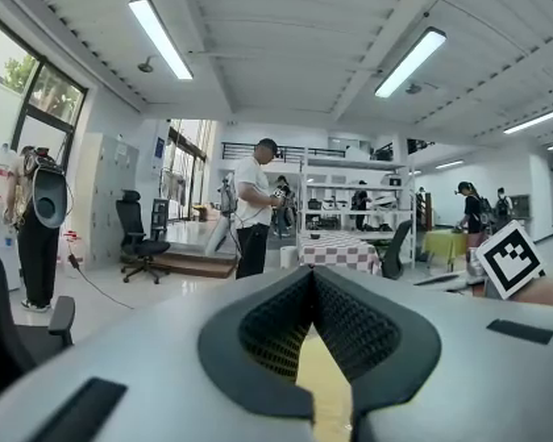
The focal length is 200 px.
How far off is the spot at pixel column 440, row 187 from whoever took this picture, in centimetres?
about 490.9 centimetres

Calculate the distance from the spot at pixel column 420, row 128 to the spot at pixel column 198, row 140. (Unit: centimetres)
about 590.8 centimetres

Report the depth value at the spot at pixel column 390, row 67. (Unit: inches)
about 72.2 inches

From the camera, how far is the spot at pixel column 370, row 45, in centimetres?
about 152.3 centimetres

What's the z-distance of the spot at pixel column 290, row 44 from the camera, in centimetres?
about 172.5 centimetres

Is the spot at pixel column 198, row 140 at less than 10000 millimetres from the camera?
yes

